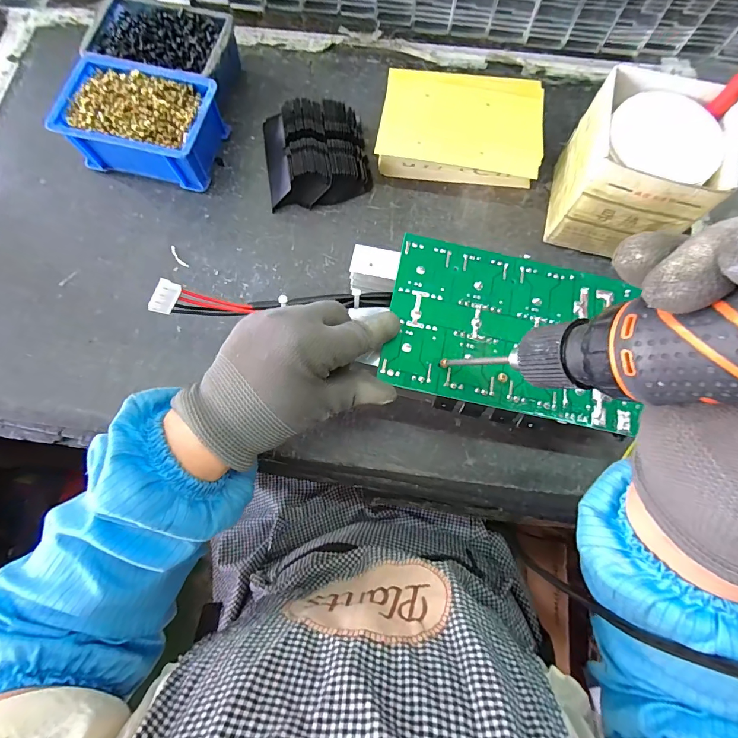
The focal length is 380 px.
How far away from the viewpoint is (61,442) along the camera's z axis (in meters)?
0.367

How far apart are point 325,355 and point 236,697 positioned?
0.620ft

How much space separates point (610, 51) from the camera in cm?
50.1

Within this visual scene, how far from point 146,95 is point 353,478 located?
444 mm

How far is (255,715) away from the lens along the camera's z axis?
194 millimetres

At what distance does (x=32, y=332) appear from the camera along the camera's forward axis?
38.7 centimetres

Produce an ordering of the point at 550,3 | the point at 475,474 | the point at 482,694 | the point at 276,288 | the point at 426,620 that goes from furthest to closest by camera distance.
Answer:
the point at 550,3 → the point at 276,288 → the point at 475,474 → the point at 426,620 → the point at 482,694

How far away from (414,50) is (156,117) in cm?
33.1

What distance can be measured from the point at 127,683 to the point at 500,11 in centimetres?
77.2

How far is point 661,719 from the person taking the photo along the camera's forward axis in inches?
8.62

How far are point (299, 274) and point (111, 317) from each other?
19.2 centimetres

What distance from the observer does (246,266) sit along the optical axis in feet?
1.329

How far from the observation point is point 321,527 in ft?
1.548

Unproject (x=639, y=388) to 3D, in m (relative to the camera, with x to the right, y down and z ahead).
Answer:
(0.097, 0.007, 0.137)

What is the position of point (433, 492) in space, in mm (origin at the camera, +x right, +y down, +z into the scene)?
(59, 113, 347)

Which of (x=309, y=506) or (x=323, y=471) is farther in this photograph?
(x=309, y=506)

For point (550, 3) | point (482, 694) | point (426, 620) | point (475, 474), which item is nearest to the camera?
point (482, 694)

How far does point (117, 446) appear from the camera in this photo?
21.3 cm

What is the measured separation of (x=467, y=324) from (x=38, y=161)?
529 millimetres

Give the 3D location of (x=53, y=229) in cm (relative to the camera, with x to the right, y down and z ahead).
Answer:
(-33.8, -15.0, 40.8)

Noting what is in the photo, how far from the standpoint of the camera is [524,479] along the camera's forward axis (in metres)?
0.346

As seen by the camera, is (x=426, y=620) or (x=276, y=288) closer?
(x=426, y=620)

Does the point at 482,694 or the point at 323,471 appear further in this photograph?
the point at 323,471
